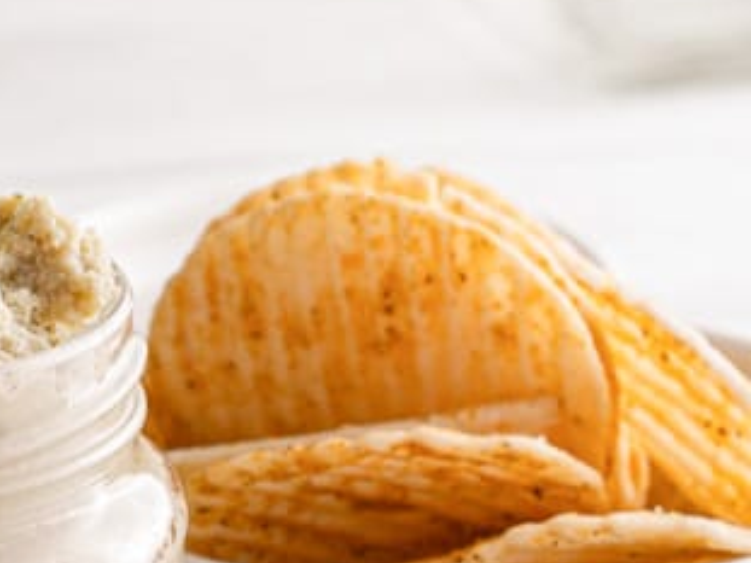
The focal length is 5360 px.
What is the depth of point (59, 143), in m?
0.96
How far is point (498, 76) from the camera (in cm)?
100.1
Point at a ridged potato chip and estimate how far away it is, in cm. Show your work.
Location: (363, 320)
Edges: (155, 308), (595, 337)
Size in the image = sqrt((595 - 155)^2 + (337 - 308)^2) = 441 px
True size: about 5.5 cm
Depth = focal length * true size / size in the image = 5360 * 5.5 / 441 = 66.8 cm
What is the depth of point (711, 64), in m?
0.99
